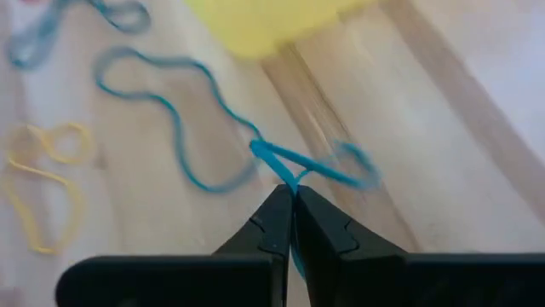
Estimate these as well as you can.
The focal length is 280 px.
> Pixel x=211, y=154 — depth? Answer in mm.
167 millimeters
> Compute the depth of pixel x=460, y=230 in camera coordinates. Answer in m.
0.13 meters
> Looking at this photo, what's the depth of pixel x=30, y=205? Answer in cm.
18 centimeters
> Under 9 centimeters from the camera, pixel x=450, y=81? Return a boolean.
false
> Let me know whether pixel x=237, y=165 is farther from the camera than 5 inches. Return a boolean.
true
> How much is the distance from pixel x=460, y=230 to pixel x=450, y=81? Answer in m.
0.08 meters
